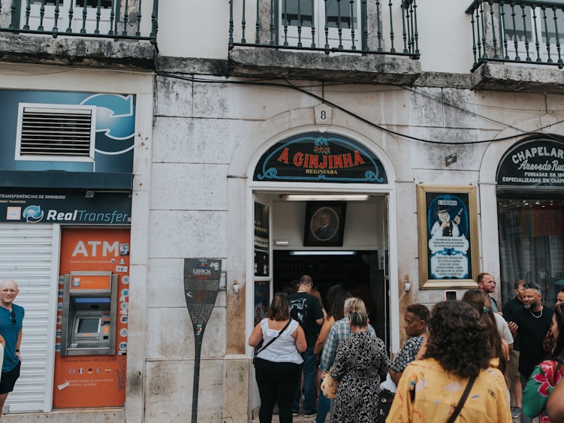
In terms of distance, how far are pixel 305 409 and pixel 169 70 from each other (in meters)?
4.91

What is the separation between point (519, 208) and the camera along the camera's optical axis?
734 centimetres

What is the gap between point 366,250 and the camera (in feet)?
29.3

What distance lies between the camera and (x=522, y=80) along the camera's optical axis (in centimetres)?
689

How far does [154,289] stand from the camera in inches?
251

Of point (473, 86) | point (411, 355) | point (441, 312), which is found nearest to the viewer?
point (441, 312)

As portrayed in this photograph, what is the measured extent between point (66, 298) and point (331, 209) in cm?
432

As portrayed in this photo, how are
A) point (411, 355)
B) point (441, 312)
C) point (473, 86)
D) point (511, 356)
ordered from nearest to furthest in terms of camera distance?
point (441, 312)
point (411, 355)
point (511, 356)
point (473, 86)

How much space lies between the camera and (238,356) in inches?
248

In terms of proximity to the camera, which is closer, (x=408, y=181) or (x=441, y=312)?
(x=441, y=312)

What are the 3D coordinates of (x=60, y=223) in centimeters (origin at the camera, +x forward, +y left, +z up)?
(643, 280, -15)

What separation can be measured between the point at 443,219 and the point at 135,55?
466cm

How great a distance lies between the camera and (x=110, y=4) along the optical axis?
7.06 meters

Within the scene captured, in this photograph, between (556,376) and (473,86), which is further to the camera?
(473,86)

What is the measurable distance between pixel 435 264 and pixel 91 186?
4669 mm

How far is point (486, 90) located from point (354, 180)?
2447mm

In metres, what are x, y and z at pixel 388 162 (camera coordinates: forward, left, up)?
(6.95, -1.52, 0.69)

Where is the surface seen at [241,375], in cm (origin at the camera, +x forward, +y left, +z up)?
(625, 50, -206)

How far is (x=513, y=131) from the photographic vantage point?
7.21 m

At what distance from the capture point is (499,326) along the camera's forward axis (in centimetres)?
486

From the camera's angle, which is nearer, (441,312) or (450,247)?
(441,312)

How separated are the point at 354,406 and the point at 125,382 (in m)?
3.51

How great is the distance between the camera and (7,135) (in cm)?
652
